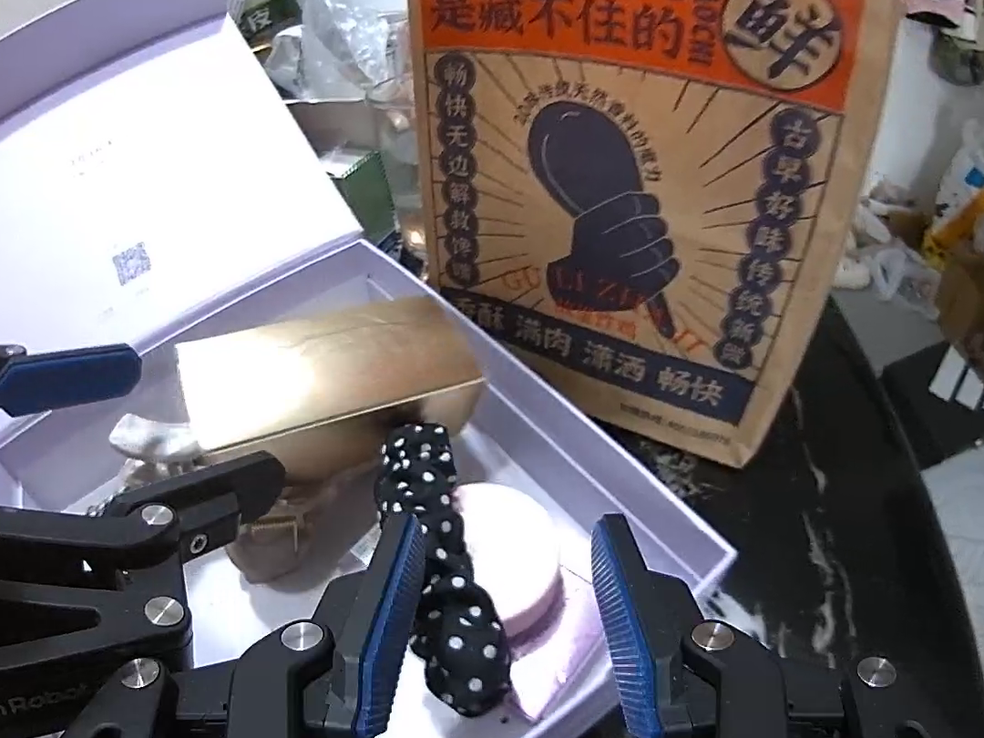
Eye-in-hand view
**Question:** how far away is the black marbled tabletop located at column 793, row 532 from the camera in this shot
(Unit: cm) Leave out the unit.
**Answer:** 20.4

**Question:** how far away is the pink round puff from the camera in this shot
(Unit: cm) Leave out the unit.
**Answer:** 17.0

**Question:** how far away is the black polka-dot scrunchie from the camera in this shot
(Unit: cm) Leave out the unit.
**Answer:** 13.5

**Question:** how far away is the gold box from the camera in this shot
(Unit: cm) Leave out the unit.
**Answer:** 17.5

